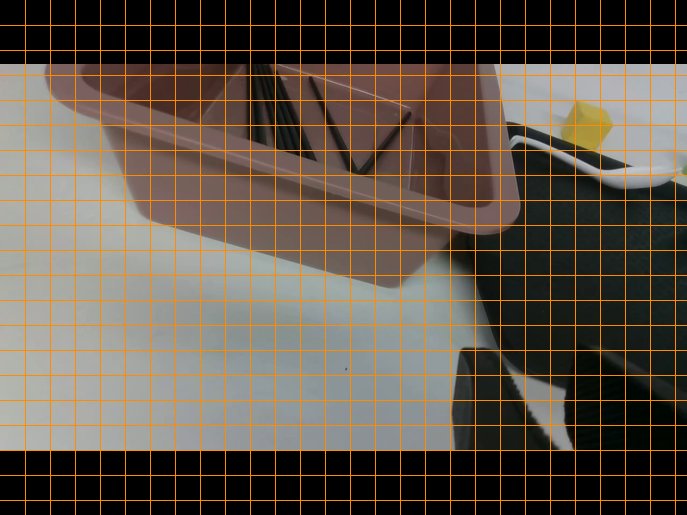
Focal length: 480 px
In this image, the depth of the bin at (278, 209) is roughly 22.7 centimetres.
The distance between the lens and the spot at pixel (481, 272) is 29.3 centimetres.
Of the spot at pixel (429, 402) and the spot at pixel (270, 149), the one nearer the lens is the spot at pixel (270, 149).
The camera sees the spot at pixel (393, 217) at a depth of 21.5 centimetres.
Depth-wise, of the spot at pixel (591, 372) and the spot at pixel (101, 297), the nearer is the spot at pixel (591, 372).
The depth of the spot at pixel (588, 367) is 10.8 centimetres.
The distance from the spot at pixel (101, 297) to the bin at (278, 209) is 8.9 centimetres.
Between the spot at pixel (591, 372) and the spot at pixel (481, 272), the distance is 18.9 centimetres.
